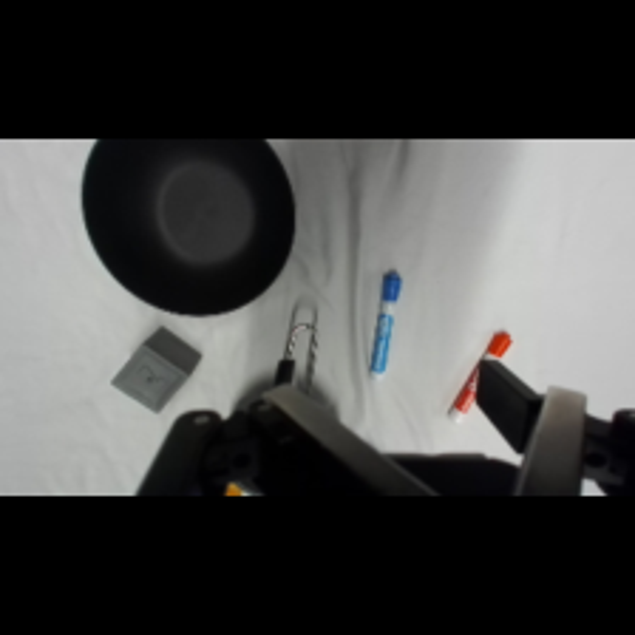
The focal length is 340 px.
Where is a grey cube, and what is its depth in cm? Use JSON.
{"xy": [160, 369], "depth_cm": 34.4}
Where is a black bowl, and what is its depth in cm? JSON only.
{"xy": [185, 225], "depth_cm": 34.8}
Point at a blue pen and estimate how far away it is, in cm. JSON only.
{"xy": [392, 284], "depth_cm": 38.0}
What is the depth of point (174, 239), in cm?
35.1
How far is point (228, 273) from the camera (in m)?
0.355
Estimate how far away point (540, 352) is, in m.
0.432
